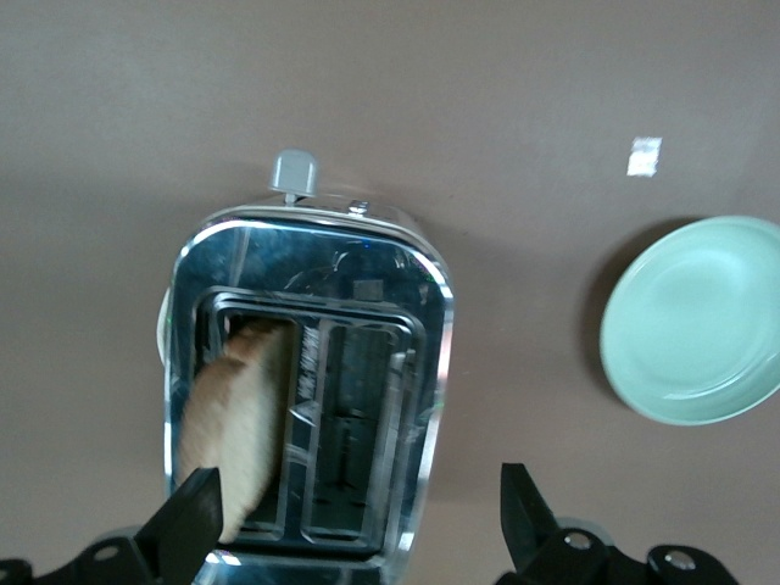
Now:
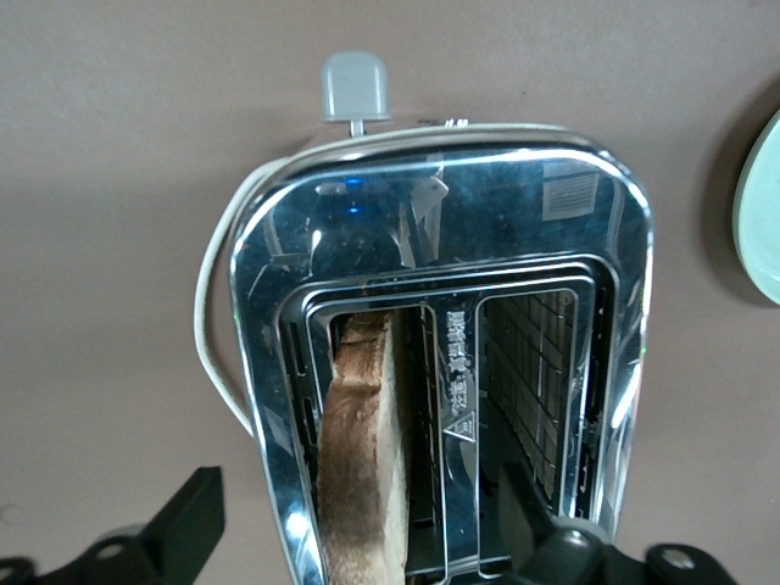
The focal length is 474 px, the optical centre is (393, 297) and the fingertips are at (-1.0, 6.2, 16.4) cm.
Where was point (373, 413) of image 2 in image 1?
[235, 377]
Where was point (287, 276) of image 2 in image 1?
[209, 280]
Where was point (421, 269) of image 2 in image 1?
[295, 296]
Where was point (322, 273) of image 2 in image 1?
[232, 284]
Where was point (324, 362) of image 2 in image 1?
[220, 342]
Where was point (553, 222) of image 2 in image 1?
[381, 284]
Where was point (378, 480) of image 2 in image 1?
[223, 416]
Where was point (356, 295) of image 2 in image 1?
[252, 303]
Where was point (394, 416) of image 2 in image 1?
[258, 390]
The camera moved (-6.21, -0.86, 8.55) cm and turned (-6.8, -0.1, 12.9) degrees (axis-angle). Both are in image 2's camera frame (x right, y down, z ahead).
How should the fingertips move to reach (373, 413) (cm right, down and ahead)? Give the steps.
Match in image 1: (235, 377)
Lens distortion: small
Without the rotation = (235, 377) rotated by (6.8, 0.1, -12.9) degrees = (254, 353)
Shift in x = 254 − 373 = -119 px
Pixels from centre = 254 − 393 = -139 px
Depth = (focal length × move right − pixels from centre × move ahead) ÷ shift = (474 × (-6.21) − (-139) × 8.55) ÷ (-119) = (-2943.54 − (-1188.45)) ÷ (-119) = -1755.09 ÷ (-119) = 14.7 cm
Right of the camera = (x − centre x) × depth ÷ focal length = (373 − 393) × 14.7 ÷ 474 = -0.6 cm
Down from the camera = (y − centre y) × depth ÷ focal length = (413 − 297) × 14.7 ÷ 474 = 3.6 cm
Offset = (right, down, depth) − fingertips = (-0.6, 3.6, 14.7) − (-1.0, 6.2, 16.4) = (0.4, -2.6, -1.7) cm
Is that point where the fingertips would close? no
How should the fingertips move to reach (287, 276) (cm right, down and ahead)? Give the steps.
Match in image 1: (209, 280)
Lens distortion: small
Without the rotation = (209, 280) rotated by (6.8, 0.1, -12.9) degrees = (203, 266)
Shift in x = 203 − 287 = -84 px
Pixels from centre = 203 − 393 = -190 px
Depth = (focal length × move right − pixels from centre × move ahead) ÷ shift = (474 × (-6.21) − (-190) × 8.55) ÷ (-84) = (-2943.54 − (-1624.5)) ÷ (-84) = -1319.04 ÷ (-84) = 15.7 cm
Right of the camera = (x − centre x) × depth ÷ focal length = (287 − 393) × 15.7 ÷ 474 = -3.5 cm
Down from the camera = (y − centre y) × depth ÷ focal length = (276 − 297) × 15.7 ÷ 474 = -0.7 cm
Offset = (right, down, depth) − fingertips = (-3.5, -0.7, 15.7) − (-1.0, 6.2, 16.4) = (-2.5, -6.9, -0.7) cm
Is that point where the fingertips would close? no
